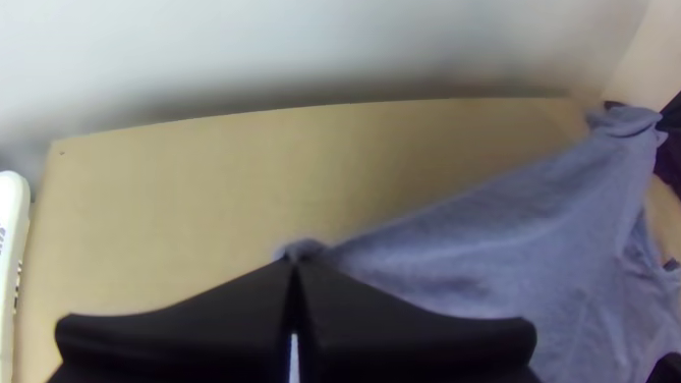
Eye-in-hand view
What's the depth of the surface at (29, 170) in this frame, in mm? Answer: The camera is 577 mm from the surface at (29, 170).
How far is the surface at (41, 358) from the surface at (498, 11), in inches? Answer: 34.1 in
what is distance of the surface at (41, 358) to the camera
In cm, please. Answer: 20.0 cm, roughly.
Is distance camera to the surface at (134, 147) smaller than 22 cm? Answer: No.
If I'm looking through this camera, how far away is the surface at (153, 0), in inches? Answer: 16.4 in or so.
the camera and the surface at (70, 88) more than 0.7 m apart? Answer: No.
